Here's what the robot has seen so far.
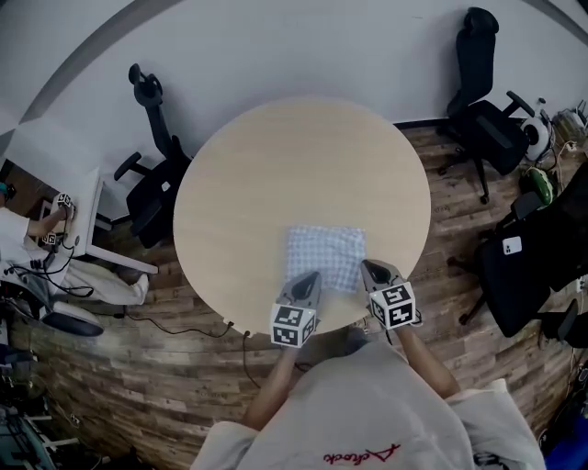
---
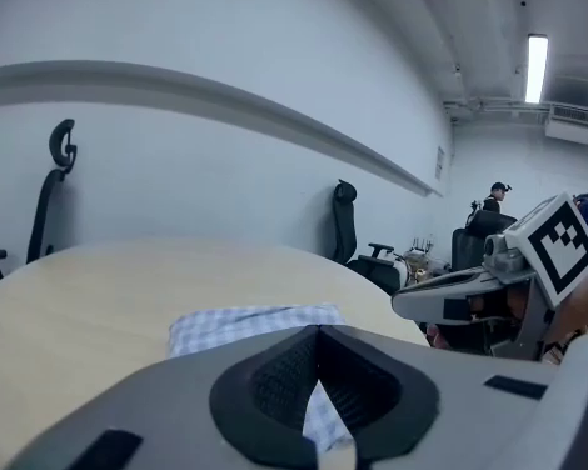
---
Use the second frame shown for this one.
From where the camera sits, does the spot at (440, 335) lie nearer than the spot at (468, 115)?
yep

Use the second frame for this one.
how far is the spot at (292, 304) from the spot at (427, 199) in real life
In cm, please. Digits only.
338

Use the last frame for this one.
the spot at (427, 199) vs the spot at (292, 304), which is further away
spot at (427, 199)

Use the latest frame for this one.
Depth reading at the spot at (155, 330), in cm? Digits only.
24

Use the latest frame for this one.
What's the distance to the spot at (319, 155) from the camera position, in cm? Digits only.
139

